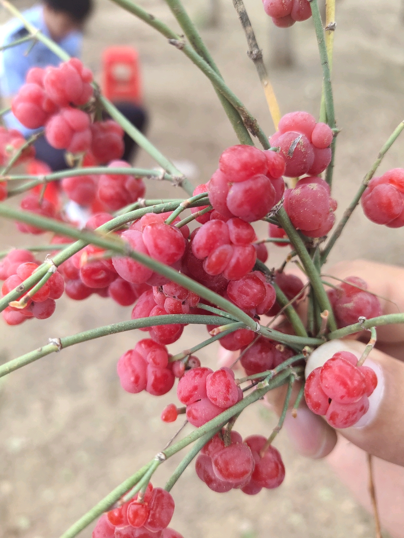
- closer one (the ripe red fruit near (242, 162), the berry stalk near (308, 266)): the ripe red fruit
